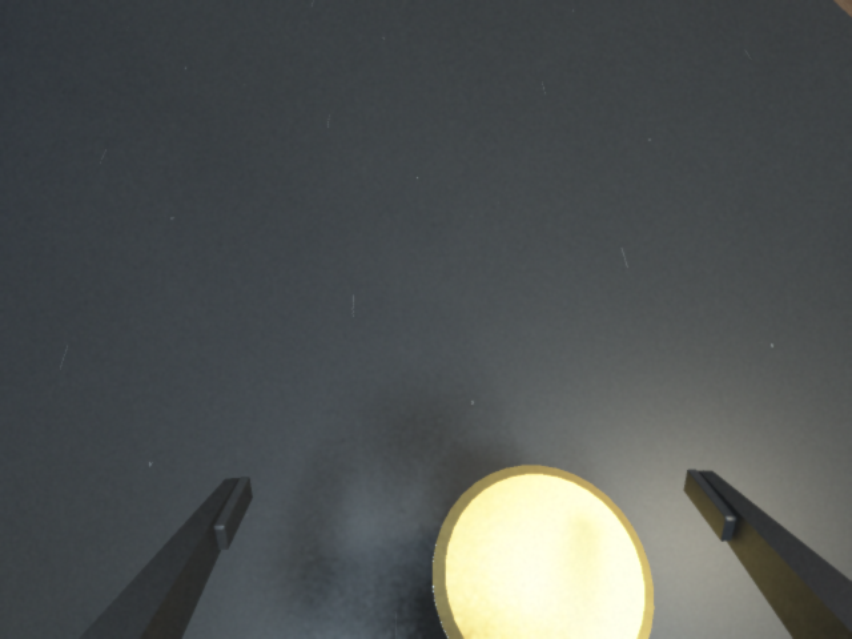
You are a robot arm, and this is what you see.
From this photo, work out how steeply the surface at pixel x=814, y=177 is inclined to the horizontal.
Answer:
0°
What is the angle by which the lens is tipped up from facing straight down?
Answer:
30°
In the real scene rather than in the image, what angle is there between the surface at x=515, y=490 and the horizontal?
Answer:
0°
